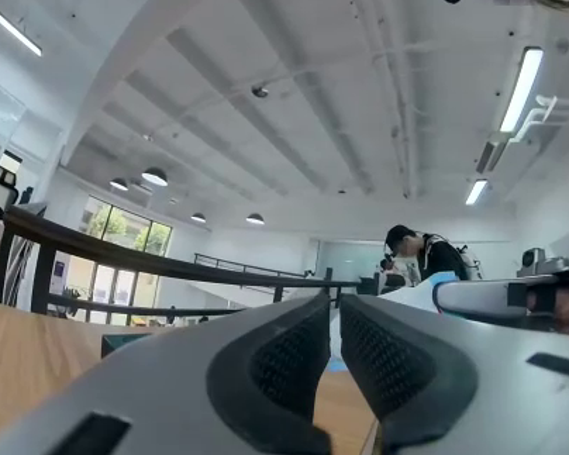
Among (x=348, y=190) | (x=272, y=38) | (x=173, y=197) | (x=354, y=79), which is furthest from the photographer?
(x=173, y=197)

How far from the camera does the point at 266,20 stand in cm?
194.1

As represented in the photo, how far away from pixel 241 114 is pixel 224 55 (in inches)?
50.22

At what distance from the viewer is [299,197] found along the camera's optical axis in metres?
7.556

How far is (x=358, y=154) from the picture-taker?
14.648ft

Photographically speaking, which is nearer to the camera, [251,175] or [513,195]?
[513,195]

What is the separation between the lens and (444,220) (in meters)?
4.985

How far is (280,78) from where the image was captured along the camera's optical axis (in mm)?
2308

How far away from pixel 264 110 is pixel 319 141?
1.428m

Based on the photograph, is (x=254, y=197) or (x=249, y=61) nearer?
(x=249, y=61)

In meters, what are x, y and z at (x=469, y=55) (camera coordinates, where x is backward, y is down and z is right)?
(-1.392, -2.004, 2.107)

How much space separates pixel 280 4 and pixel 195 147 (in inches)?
178.67

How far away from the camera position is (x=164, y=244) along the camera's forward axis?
28.651 ft

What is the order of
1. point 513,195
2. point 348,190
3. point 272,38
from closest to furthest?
point 272,38
point 513,195
point 348,190

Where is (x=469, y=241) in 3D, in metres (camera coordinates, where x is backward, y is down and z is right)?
(-4.494, 0.595, 4.927)

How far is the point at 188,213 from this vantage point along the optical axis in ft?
28.143

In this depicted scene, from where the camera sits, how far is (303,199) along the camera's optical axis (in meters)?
7.464

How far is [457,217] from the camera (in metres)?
4.779

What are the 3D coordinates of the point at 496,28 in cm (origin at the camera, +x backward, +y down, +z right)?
(-92.6, -207.6, 215.1)

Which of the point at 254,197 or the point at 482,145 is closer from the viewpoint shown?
the point at 482,145

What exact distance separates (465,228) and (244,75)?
649.7 cm

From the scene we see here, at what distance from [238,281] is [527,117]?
11.221 ft

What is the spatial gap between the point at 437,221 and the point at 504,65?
15.151 feet
